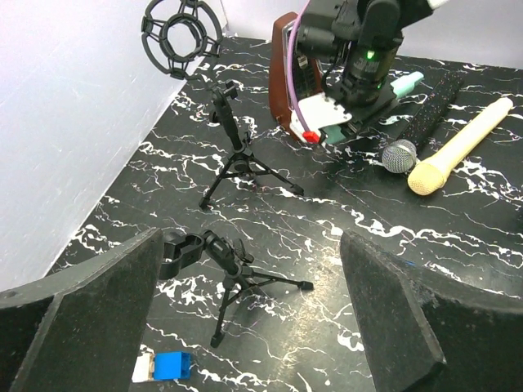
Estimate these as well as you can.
- If you swept your eyes down from the top edge of the picture, which of the cream microphone or the small blue block seen at <172, 365> would you come to first?
(A) the cream microphone
(B) the small blue block
- A
- Rotating the image by a full turn, which half holds the cream microphone, left or right?
(A) left
(B) right
- B
- If the image is turned a quarter turn counterclockwise, does the small blue block seen at <172, 365> end up higher or lower than the cream microphone?
(A) higher
(B) lower
- B
- For someone facing the lens head-on, which arm, left or right, could reach the small blue block seen at <172, 365> without crossing their body?
(A) right
(B) left
- A
